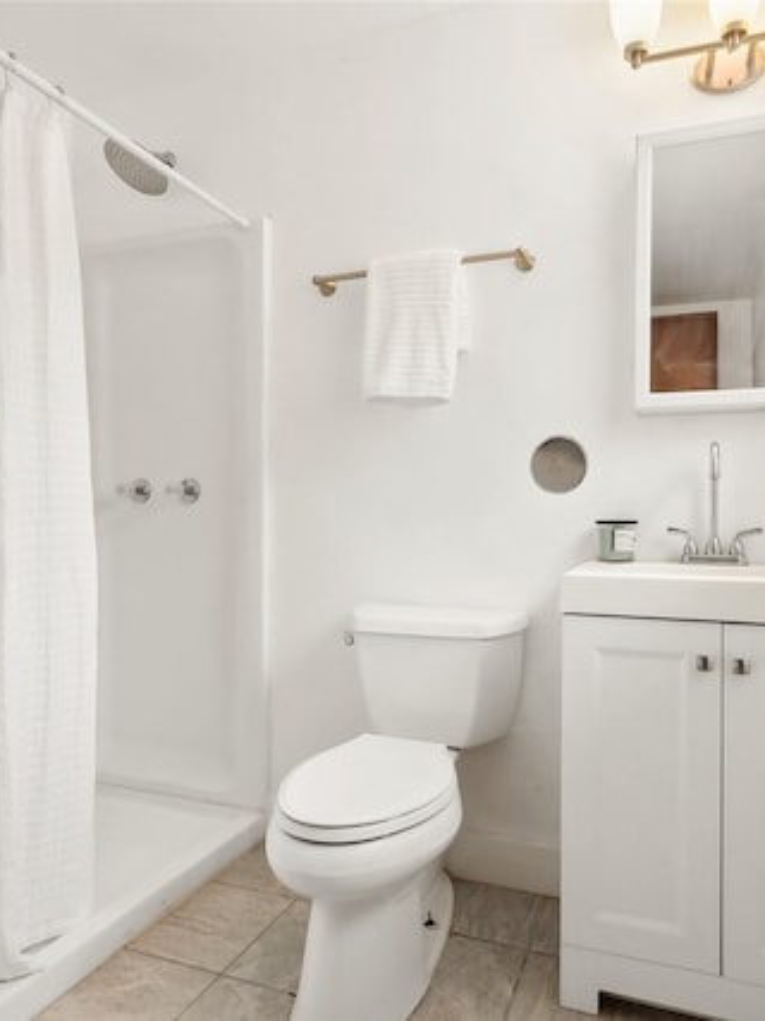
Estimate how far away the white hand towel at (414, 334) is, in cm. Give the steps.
Edge pixels: (421, 250), (421, 401)
True size: about 38.9 cm
Size in pixels = 401 - 250 = 151 px
Focal length: about 640 px
Depth = focal length * true size / size in pixels = 640 * 38.9 / 151 = 164.9 cm
